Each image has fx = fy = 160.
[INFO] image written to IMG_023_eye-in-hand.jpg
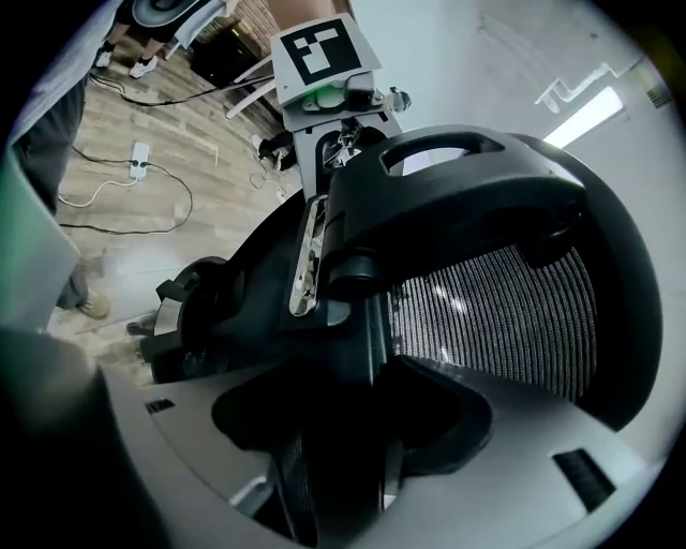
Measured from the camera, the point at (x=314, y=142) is 0.12 meters away.
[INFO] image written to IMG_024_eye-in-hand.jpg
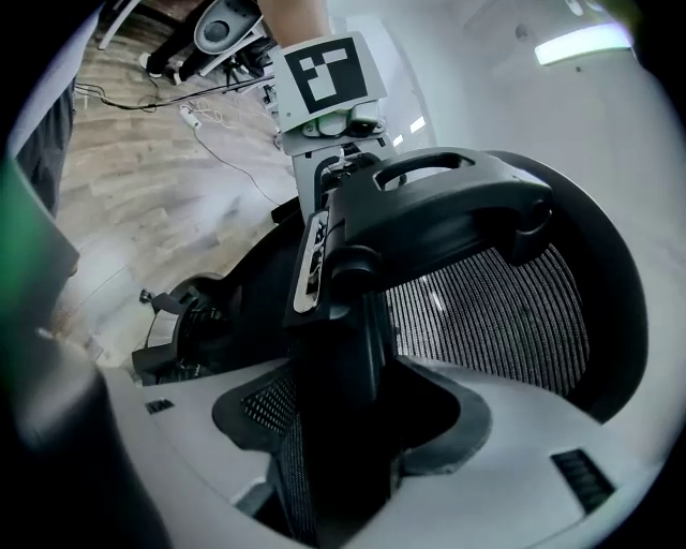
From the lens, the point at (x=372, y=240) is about 0.08 meters away.
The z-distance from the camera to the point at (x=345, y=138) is 0.13 meters.
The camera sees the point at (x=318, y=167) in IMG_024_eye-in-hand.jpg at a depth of 0.15 meters.
